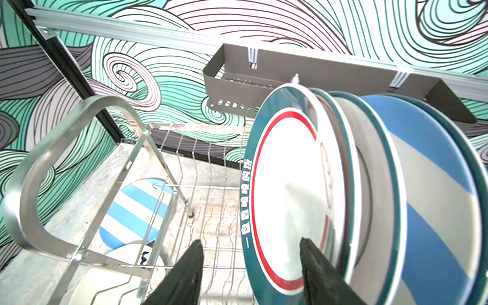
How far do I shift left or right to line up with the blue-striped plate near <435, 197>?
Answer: 110 millimeters right
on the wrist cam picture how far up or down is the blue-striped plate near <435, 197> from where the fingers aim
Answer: 18 millimeters up
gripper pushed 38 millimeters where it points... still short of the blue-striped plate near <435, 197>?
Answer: No
